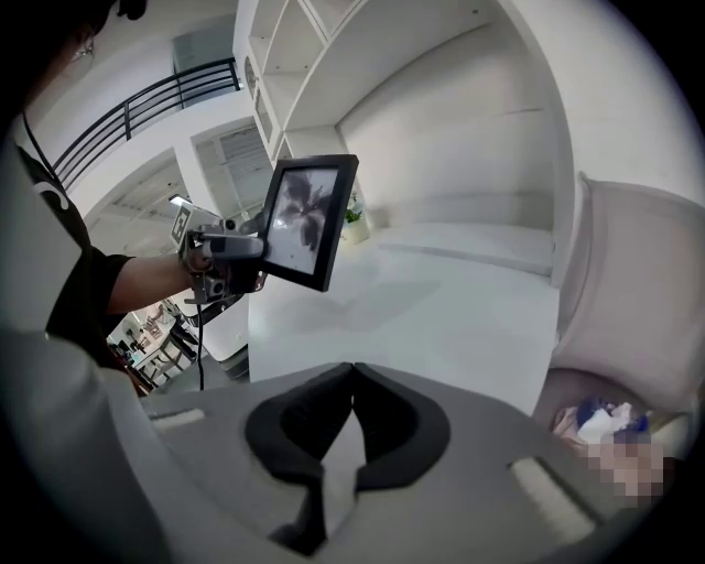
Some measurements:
please estimate depth for point 225,331
In centimeters, please. Round it. Tell me briefly.

The z-distance from the camera to point 225,331 is 107 cm.

If I'm looking through this camera, how far away is point 376,245 (centimeters)? Round it. Tell me briefly.

Along the camera's viewing axis, point 376,245 is 51 cm out.

what is distance of point 427,358 to the camera
In centimeters, please. Round it. Tell me briefly.

Point 427,358 lies at roughly 15 cm from the camera.

is point 204,252 more distant from the lens than point 384,154
Reply YES or NO.

NO

how far apart point 427,358 and point 420,292
In centimeters, please. Round it. Tell me briefly.

Taking depth into account, point 427,358 and point 420,292 are 11 cm apart.

